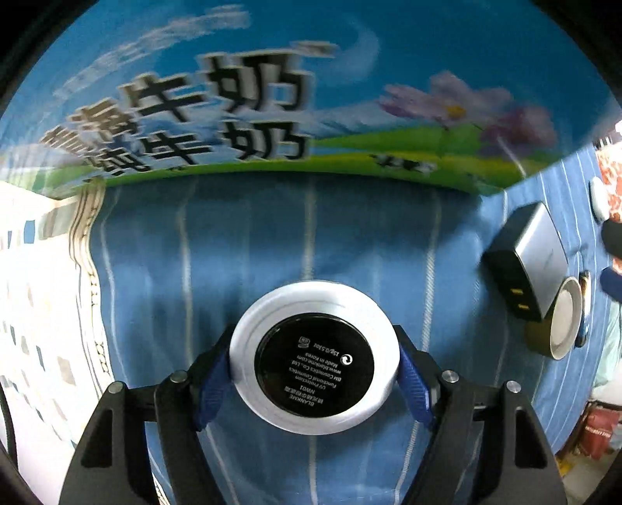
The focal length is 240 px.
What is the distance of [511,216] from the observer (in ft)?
0.39

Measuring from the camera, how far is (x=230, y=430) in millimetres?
121

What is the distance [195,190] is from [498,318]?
209mm

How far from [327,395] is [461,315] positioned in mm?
94

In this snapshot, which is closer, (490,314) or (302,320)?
(302,320)

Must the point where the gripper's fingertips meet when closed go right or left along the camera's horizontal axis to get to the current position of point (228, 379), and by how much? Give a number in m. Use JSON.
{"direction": "left", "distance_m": 0.036}

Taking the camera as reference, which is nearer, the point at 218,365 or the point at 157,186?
the point at 218,365

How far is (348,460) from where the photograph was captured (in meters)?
0.12

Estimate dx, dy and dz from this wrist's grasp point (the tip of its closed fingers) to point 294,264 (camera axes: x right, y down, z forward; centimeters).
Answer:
(-0.9, -3.4, -0.9)

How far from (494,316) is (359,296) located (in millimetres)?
109

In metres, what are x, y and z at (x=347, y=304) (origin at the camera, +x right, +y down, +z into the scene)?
(0.014, 0.016, 0.091)

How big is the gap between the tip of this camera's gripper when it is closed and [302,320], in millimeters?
42

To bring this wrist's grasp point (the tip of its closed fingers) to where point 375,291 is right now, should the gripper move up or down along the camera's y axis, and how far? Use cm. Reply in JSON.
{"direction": "up", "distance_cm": 2.0}

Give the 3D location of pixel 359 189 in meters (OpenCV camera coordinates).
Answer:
(0.025, -0.040, 0.121)

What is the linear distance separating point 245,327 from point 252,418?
77mm

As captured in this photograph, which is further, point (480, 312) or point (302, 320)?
point (480, 312)

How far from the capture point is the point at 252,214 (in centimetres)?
12.2

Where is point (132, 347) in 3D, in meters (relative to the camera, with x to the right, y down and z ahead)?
(-0.124, 0.058, 0.122)

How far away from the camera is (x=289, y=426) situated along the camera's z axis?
8.4 cm

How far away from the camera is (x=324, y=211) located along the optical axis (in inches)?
4.78

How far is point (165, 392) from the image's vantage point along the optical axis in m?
0.06

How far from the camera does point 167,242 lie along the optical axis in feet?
0.40

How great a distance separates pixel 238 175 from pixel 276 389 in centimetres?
11.0

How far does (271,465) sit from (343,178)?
193 millimetres

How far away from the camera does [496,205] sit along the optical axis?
123mm
